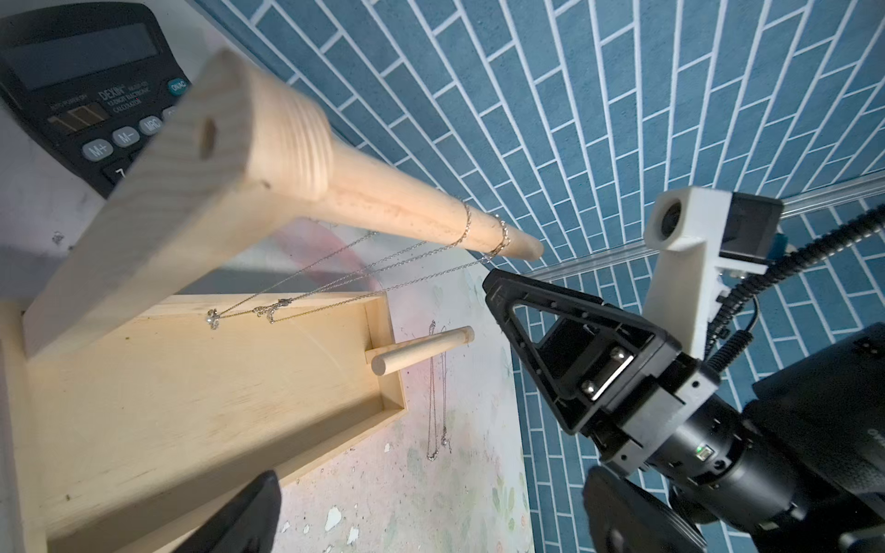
If you guide a person sharing the camera's view toward the pale natural-wood jewelry display stand near (152, 409) by clock directions, with 12 straight ahead, is it closer to 9 o'clock or 3 o'clock?
[a] 3 o'clock
[b] 9 o'clock
=> b
Which vertical line of a 3x3 composition grid lies farther from the pale natural-wood jewelry display stand near (152, 409): right or left?
[a] right
[b] left
=> a
